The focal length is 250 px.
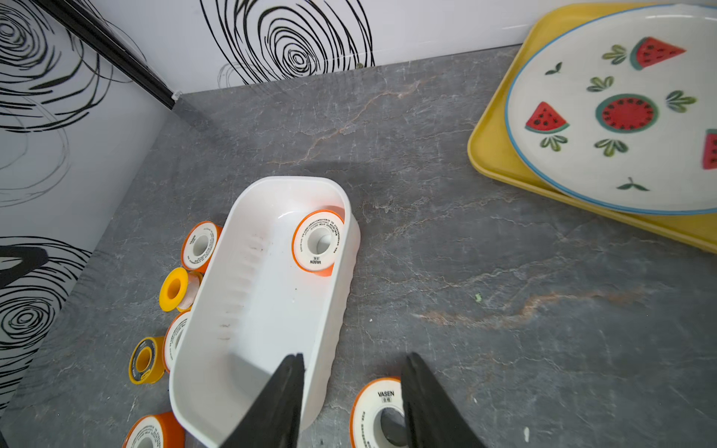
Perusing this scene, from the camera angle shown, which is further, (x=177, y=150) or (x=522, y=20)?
(x=177, y=150)

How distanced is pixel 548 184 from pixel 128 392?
570 mm

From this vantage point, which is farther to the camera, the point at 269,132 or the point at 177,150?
the point at 177,150

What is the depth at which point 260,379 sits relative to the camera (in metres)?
0.282

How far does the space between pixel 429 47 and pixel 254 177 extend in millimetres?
329

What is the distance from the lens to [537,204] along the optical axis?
24.0cm

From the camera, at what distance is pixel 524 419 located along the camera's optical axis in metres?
0.192

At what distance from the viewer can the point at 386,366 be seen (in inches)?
9.44

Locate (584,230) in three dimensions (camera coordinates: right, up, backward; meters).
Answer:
(0.205, -0.007, -0.219)

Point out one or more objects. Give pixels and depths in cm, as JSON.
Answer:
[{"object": "watermelon plate", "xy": [620, 112], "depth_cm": 23.0}, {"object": "orange spool", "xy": [372, 411], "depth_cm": 21.1}]

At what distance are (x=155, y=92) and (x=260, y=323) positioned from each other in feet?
2.179

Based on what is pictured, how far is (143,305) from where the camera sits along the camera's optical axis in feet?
1.341

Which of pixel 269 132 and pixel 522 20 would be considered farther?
pixel 269 132

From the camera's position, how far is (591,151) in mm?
228

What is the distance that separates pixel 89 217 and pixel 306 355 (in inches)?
24.87

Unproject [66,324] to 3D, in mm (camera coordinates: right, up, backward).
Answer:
(-538, -179, -473)

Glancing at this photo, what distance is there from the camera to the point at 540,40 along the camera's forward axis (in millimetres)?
288

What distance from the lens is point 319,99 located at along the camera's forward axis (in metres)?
0.420
